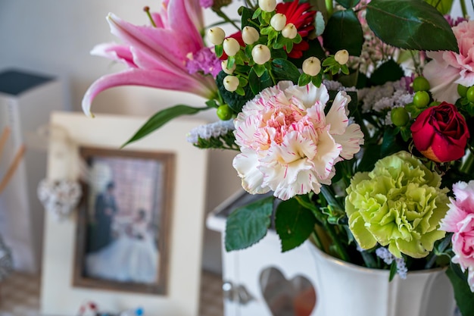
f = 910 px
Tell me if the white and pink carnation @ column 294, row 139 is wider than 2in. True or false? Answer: true
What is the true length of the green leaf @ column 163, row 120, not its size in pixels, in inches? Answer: 2.7
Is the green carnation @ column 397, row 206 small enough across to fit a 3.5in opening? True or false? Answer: true
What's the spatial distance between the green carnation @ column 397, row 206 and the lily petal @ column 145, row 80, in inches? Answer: 7.7
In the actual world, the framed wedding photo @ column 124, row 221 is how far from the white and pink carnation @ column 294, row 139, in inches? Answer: 17.7
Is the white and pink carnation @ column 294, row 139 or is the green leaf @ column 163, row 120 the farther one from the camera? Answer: green leaf
